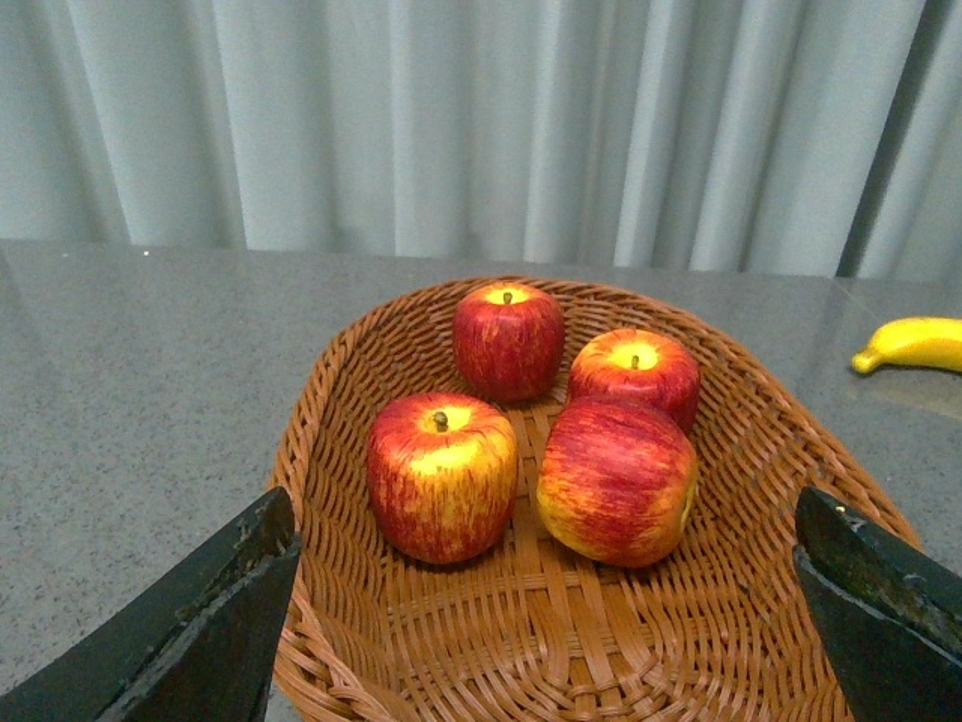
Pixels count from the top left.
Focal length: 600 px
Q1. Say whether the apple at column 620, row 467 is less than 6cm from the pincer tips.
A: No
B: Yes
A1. A

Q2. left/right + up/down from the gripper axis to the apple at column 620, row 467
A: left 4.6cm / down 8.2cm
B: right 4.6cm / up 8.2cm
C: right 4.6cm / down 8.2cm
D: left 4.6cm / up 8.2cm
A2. C

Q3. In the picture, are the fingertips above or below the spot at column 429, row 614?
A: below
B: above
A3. B

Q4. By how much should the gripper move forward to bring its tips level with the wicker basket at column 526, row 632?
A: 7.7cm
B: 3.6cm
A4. A

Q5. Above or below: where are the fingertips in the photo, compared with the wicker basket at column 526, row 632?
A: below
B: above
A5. B

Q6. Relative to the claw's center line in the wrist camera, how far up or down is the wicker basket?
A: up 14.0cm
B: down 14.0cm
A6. B

